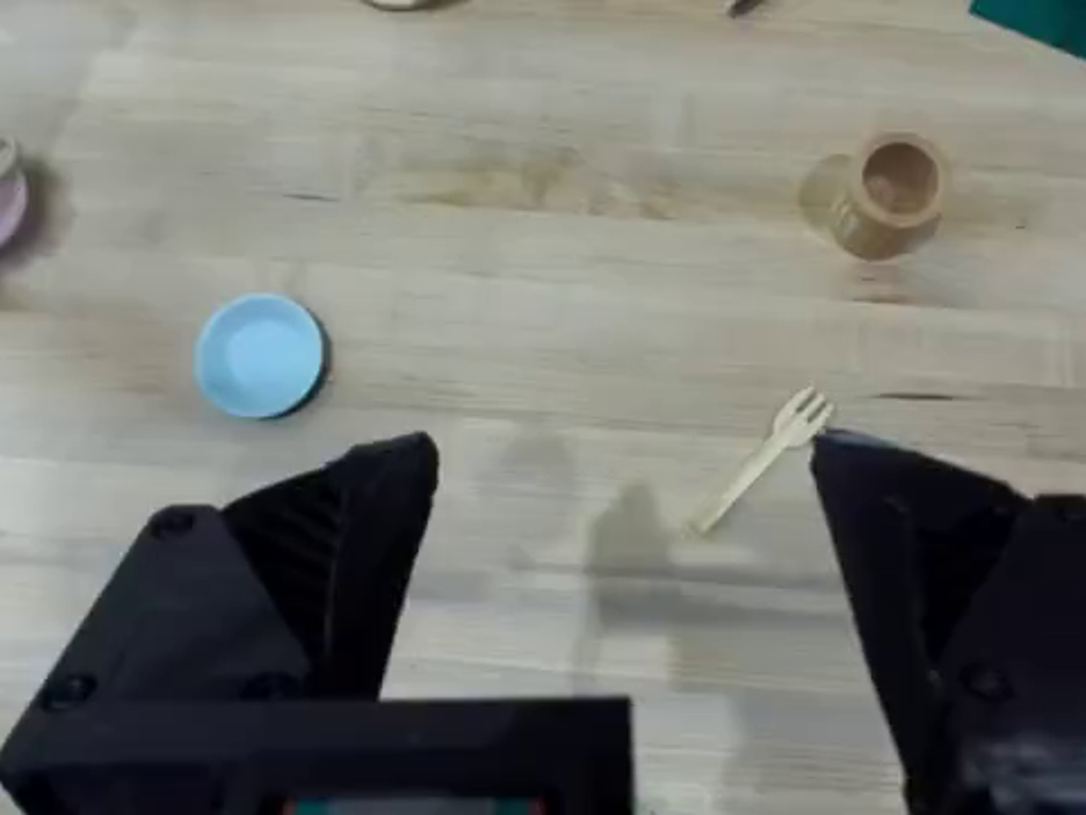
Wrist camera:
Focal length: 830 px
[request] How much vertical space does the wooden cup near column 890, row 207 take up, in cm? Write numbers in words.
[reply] six centimetres
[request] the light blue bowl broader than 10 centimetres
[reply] no
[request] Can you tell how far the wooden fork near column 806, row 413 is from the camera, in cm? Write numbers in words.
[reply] fifty-one centimetres
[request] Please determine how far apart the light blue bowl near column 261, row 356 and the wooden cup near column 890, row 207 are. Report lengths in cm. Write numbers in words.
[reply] forty centimetres
